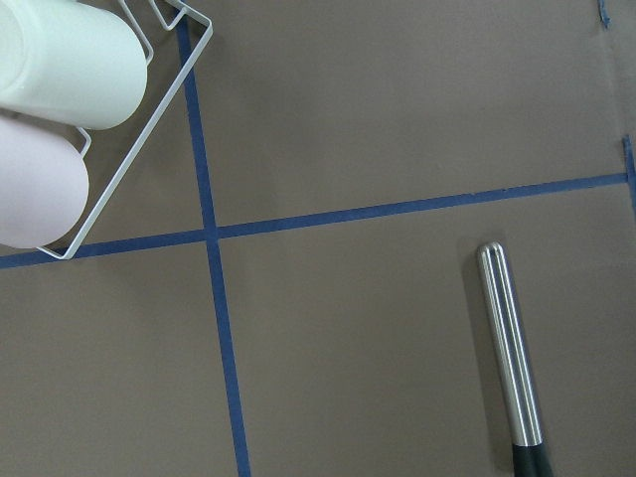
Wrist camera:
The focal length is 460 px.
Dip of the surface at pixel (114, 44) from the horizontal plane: 60°
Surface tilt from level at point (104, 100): 77°
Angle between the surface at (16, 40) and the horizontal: 22°
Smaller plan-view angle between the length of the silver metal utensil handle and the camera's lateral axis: 81°
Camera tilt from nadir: 9°
